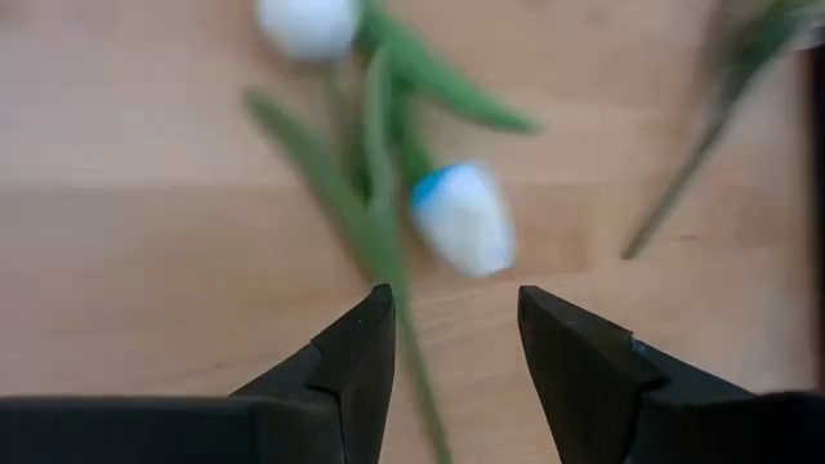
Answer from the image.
What's the remaining forward stroke to the white tulip near [459, 210]?
[A] 11.0 centimetres
[B] 2.9 centimetres
[C] 5.7 centimetres
C
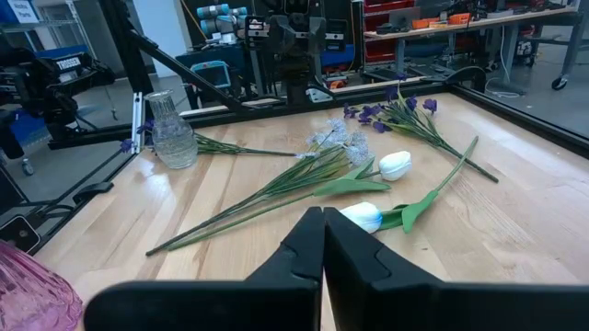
What's the remaining forward stroke to the green stem near [271, 208]?
[A] 5.6 centimetres
[B] 24.4 centimetres
[C] 11.7 centimetres
[D] 50.8 centimetres
B
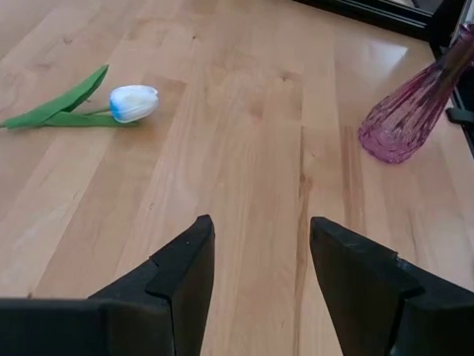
What's the remaining forward stroke to the white tulip?
[A] 12.7 centimetres
[B] 20.7 centimetres
B
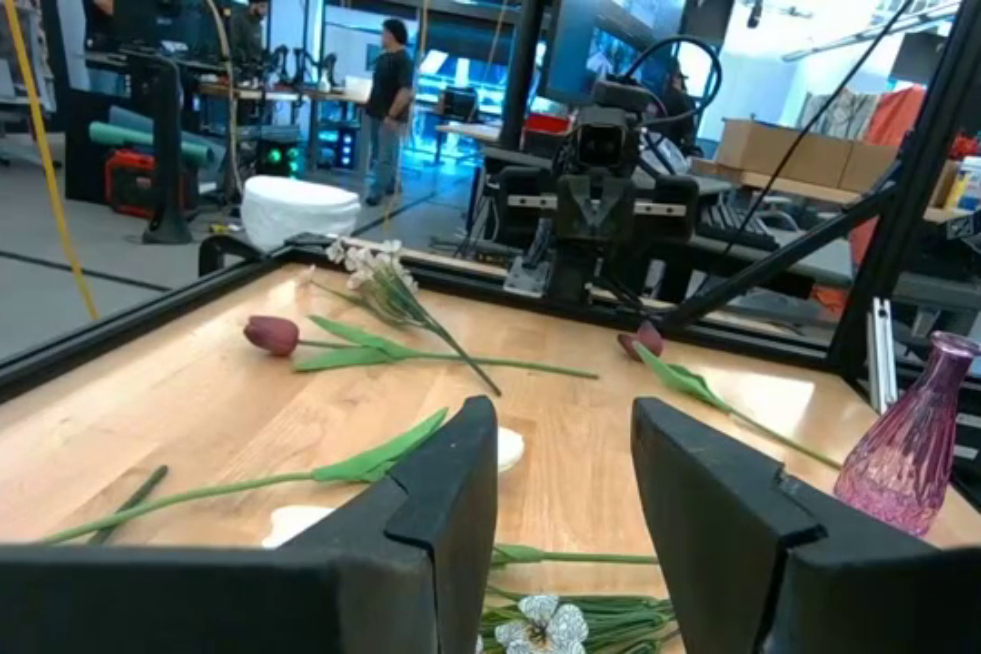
What's the remaining forward stroke to the pink vase?
[A] 27.7 centimetres
[B] 19.4 centimetres
[C] 13.6 centimetres
[D] 39.6 centimetres
A
